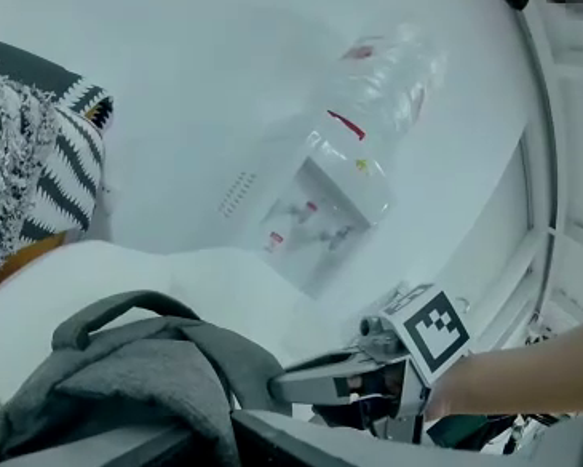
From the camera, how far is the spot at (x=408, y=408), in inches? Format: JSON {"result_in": 6.7}
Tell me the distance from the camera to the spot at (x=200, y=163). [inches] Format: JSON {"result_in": 28.3}
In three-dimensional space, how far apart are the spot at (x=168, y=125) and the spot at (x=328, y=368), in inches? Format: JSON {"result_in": 29.1}
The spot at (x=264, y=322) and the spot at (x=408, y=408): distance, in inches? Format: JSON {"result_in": 11.0}
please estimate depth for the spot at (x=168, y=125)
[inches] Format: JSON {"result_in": 25.5}
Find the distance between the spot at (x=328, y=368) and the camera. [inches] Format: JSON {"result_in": 8.2}
